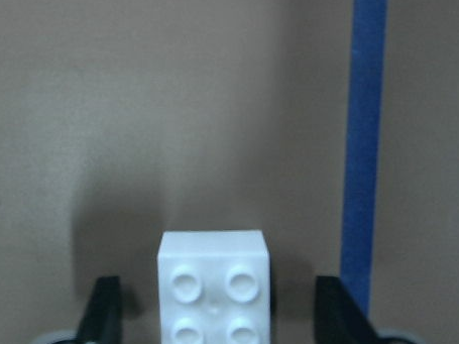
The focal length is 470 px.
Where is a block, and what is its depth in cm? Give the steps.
Pixel: (213, 272)
Edges: (160, 294), (270, 293)
Span in pixels = sqrt((270 - 160)^2 + (294 - 293)^2) = 110 px
True span ≈ 3.3 cm
Depth = focal length * true span / span in pixels = 470 * 3.3 / 110 = 14.1 cm
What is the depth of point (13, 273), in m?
0.165
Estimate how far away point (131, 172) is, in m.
0.159
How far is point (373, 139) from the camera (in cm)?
15.3
